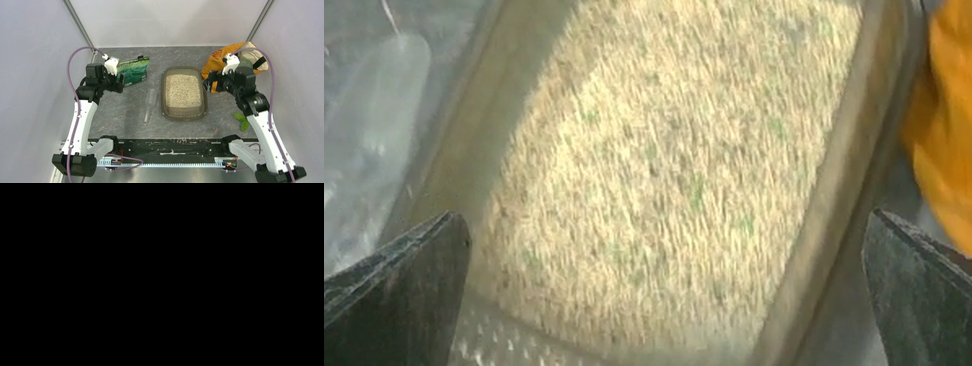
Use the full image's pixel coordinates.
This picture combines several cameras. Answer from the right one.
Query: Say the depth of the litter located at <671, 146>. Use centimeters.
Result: 46.0 centimeters
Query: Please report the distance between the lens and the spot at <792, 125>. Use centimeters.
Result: 44.8 centimeters
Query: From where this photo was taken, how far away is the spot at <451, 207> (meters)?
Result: 0.451 meters
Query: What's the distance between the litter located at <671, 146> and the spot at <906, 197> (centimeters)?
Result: 15.0 centimeters
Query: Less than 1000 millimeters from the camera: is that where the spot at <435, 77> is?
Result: yes
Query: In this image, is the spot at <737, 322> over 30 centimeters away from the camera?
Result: yes
